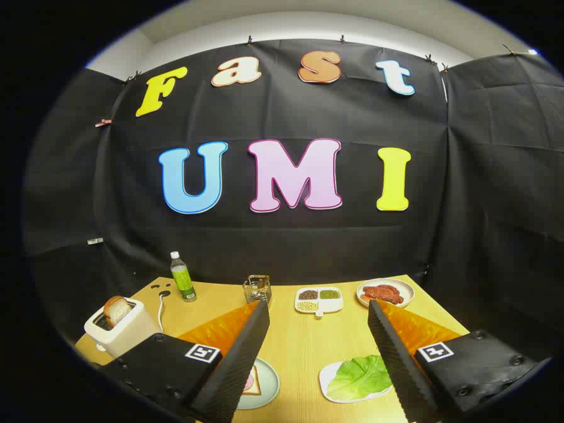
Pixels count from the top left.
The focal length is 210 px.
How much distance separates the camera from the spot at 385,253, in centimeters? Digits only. 79.2
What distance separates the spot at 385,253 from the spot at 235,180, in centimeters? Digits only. 71.5
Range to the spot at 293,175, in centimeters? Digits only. 77.0
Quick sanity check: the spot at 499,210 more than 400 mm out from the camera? Yes.
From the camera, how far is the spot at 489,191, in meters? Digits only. 0.542
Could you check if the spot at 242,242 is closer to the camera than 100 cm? Yes.
